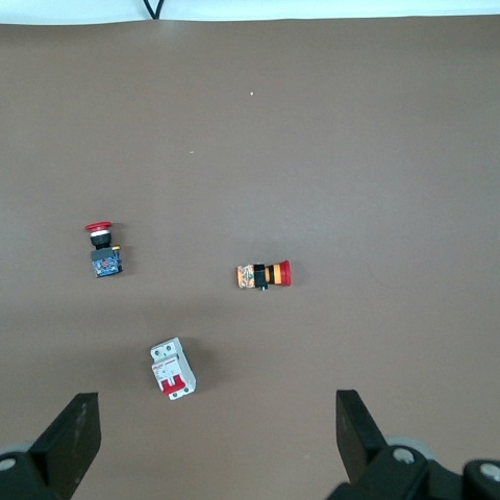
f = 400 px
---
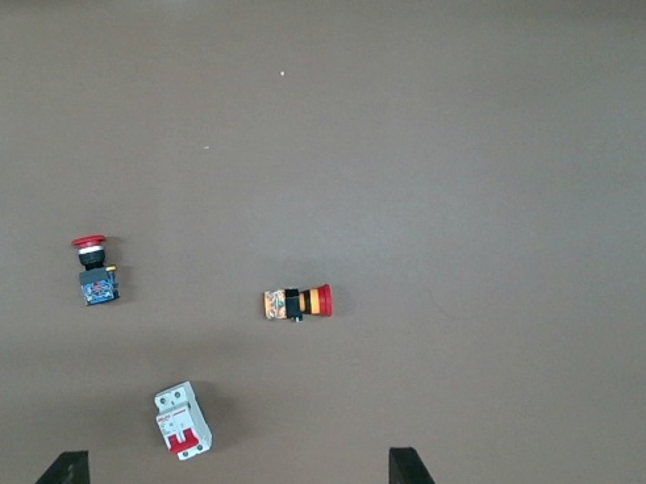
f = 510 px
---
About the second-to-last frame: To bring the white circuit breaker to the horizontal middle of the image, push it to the right.
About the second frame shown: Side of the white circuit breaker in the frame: left.
